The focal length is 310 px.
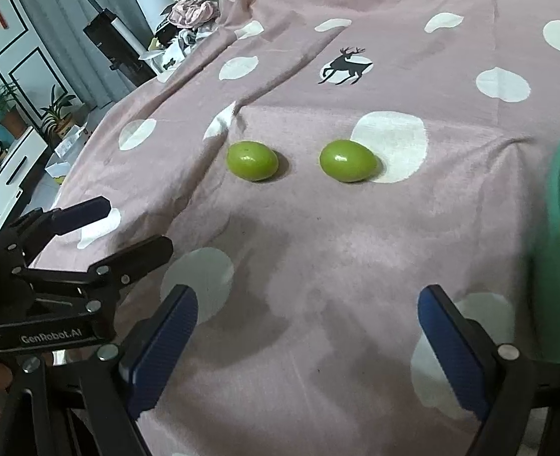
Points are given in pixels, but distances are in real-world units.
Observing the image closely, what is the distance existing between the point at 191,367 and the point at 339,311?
112 mm

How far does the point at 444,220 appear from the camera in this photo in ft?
0.626

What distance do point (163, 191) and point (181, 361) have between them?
0.152 meters

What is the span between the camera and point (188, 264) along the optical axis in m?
0.253

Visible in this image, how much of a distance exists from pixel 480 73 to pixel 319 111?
0.206m

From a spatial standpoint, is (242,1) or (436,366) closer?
(436,366)

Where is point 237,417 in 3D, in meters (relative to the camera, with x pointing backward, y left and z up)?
(-0.167, 0.030, -0.120)

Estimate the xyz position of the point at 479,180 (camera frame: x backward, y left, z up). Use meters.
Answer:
(-0.184, -0.142, 0.032)

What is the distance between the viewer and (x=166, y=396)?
187 mm

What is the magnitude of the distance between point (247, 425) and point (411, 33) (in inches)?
19.85

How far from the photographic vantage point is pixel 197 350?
0.671 feet

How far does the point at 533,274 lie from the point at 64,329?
0.230m

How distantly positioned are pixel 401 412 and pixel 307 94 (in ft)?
1.061

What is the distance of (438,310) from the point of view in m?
0.092

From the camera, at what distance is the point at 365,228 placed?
0.711 feet

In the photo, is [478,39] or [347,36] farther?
[347,36]

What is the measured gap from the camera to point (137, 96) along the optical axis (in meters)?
0.481

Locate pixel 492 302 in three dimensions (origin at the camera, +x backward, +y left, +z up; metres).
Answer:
(-0.129, -0.110, -0.042)

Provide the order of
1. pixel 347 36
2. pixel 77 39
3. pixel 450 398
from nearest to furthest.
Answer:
pixel 450 398
pixel 347 36
pixel 77 39

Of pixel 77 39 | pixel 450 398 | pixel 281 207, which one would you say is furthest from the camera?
pixel 77 39

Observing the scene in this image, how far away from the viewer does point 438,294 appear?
9.8 centimetres

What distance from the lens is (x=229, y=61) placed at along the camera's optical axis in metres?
0.460

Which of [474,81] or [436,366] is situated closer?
[436,366]
